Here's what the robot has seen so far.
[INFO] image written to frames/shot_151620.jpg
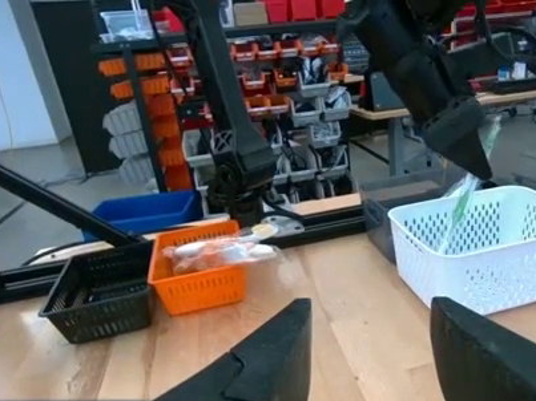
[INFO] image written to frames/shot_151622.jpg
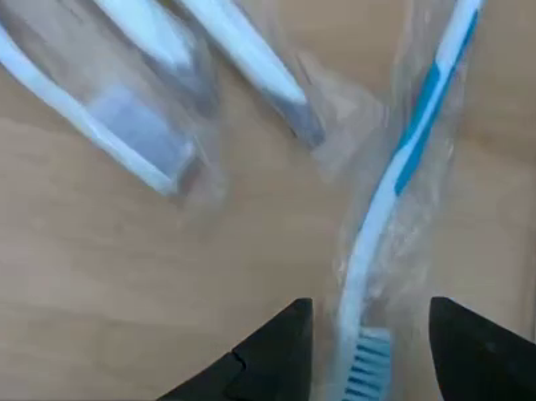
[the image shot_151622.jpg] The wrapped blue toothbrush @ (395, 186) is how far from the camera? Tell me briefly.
12.0 cm or so.
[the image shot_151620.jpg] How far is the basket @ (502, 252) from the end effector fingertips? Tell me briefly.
About 34.1 cm.
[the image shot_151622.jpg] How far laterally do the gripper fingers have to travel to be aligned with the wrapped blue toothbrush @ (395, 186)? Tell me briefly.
Around 0.8 cm right.
